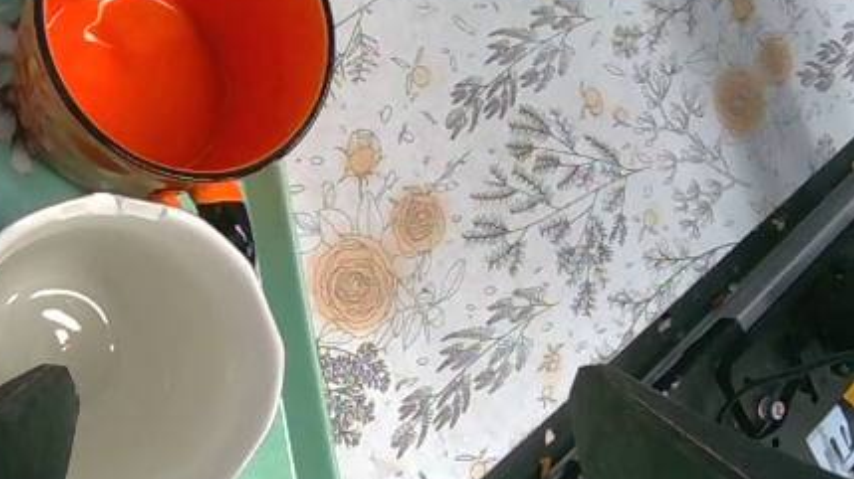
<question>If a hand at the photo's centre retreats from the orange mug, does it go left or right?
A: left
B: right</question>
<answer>B</answer>
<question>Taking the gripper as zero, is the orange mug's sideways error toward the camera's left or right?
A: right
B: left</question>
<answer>B</answer>
